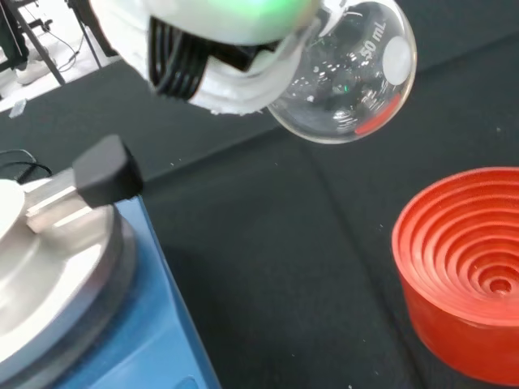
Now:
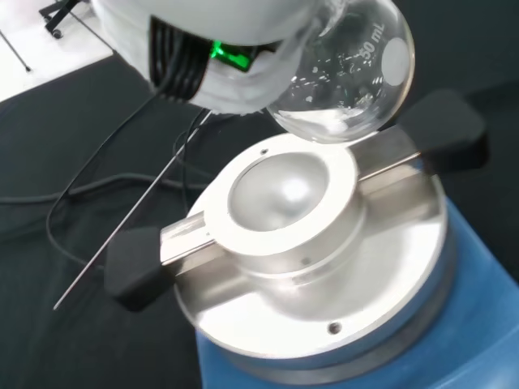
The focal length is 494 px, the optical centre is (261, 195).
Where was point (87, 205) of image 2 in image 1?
out of view
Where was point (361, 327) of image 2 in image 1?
[1, 350]
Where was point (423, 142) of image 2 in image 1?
[82, 179]
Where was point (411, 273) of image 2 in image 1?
[62, 296]
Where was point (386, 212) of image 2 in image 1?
[61, 246]
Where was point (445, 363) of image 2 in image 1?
[98, 377]
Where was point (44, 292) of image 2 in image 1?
out of view
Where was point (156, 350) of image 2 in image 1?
out of view
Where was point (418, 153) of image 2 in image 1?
[75, 190]
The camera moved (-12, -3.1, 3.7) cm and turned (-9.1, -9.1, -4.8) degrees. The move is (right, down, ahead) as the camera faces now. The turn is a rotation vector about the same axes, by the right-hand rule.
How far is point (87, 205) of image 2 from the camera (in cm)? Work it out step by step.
Same point in image 1: out of view, so can't triangulate
Depth by eye ≈ 49.6 cm
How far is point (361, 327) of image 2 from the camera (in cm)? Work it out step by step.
Same point in image 1: (1, 350)
Lens distortion: small
Corrected for the turn = (1, 350) rotated by (9.1, 9.1, 4.8) degrees = (93, 243)
Disparity in x = 93 - 361 = -268 px
Pixels from centre = 93 - 261 = -168 px
Depth = (focal length * move right - pixels from centre * move ahead) / disparity = (494 * (-12) - (-168) * 3.7) / (-268) = (-5928 - (-621.6)) / (-268) = -5306.4 / (-268) = 19.8 cm
